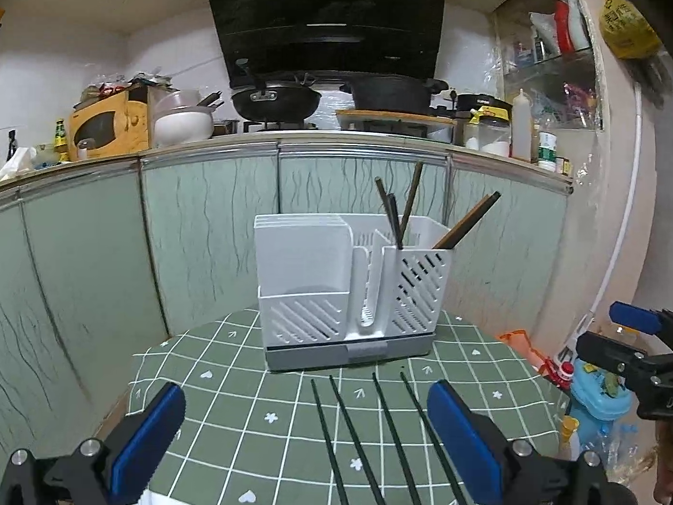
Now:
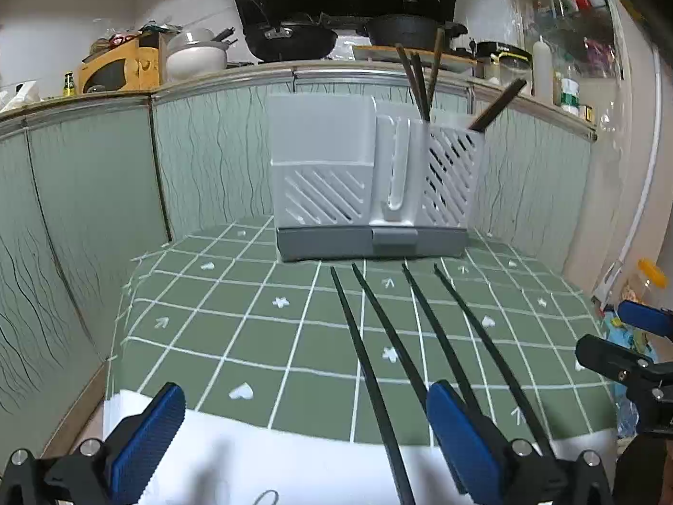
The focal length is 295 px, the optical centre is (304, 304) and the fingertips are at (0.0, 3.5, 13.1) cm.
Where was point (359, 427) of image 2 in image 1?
out of view
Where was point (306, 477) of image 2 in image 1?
out of view
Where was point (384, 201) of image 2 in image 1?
[358, 320]
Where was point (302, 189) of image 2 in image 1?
[286, 316]
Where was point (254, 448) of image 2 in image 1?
out of view
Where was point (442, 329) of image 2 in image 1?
[399, 439]
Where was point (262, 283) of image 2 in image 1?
[254, 397]
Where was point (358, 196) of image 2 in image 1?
[335, 318]
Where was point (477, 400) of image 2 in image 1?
[420, 497]
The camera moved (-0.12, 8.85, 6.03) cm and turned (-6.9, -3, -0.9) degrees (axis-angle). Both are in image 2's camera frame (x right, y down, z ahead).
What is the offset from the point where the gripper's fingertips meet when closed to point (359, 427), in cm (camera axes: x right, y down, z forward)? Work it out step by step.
Same point in image 1: out of view, so can't triangulate
Depth: about 16.2 cm
Right of the camera: about 3.2 cm
Down from the camera: about 7.3 cm
Offset = (right, down, depth) - fingertips = (3.2, 7.3, 16.2) - (0.0, 3.5, 13.1) = (3.2, 3.8, 3.1) cm
Between the fingers? no
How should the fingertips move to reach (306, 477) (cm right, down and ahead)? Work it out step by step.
Same point in image 1: out of view, so can't triangulate
Depth: about 13.7 cm
Right of the camera: about 0.1 cm
Down from the camera: about 9.2 cm
Offset = (right, down, depth) - fingertips = (0.1, 9.2, 13.7) - (0.0, 3.5, 13.1) = (0.1, 5.7, 0.6) cm
Between the fingers? no
